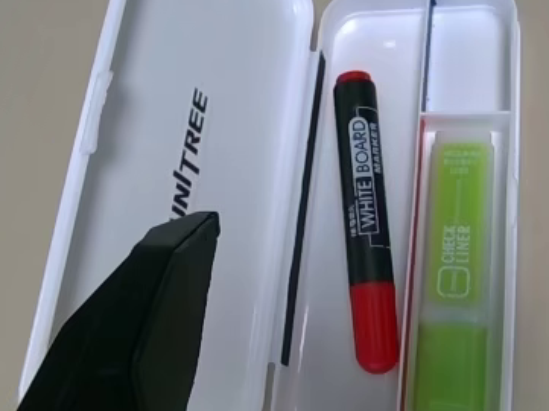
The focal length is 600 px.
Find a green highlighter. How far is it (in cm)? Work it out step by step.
Location: (453, 315)
Endpoints: (425, 275), (487, 278)
Apparent span = sqrt((487 - 425)**2 + (278 - 275)**2) = 62 px
Real span ~ 2.3 cm
Distance = focal length * real span / apparent span = 600 * 2.3 / 62 = 22.3 cm
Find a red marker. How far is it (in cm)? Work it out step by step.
Location: (355, 95)
Endpoints: (353, 71), (379, 373)
Apparent span = sqrt((379 - 353)**2 + (373 - 71)**2) = 303 px
Real span ~ 12.5 cm
Distance = focal length * real span / apparent span = 600 * 12.5 / 303 = 24.8 cm
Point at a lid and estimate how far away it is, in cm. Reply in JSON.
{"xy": [199, 133], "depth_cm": 22.5}
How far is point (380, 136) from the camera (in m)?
0.257
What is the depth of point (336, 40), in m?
0.276
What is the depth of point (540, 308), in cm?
22.5
